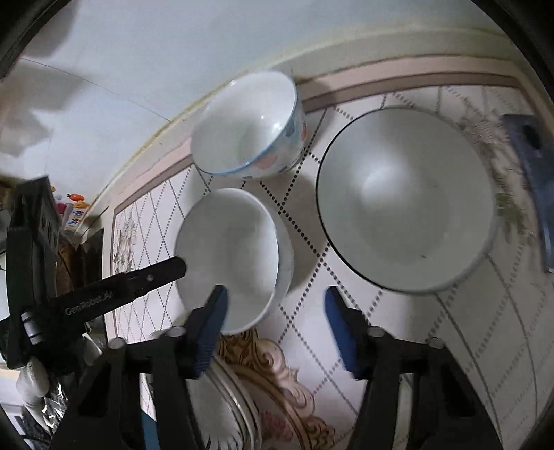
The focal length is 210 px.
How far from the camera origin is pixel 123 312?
1.144ft

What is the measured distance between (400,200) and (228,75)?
0.760 feet

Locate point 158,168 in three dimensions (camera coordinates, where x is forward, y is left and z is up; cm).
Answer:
(34.0, 21.6, 10.6)

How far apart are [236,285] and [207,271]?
0.100ft

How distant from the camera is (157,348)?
0.065 metres

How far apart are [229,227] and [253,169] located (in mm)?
68

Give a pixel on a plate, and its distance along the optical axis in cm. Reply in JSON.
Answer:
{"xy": [221, 409], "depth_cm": 16.7}

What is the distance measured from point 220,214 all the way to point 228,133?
0.295 feet

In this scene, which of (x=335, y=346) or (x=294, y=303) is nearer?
(x=335, y=346)

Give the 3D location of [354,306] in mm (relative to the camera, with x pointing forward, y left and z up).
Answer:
(154, -62, -64)

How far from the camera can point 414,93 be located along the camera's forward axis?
0.153 m

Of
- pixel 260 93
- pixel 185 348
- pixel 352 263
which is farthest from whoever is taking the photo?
pixel 260 93

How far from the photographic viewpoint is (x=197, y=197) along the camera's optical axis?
0.266m

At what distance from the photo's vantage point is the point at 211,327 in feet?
0.282

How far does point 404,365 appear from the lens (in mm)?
60

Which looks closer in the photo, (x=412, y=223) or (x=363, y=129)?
(x=363, y=129)

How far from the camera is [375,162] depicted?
0.530ft

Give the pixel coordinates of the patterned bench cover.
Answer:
(398, 332)

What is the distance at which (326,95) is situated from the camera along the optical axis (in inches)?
7.88
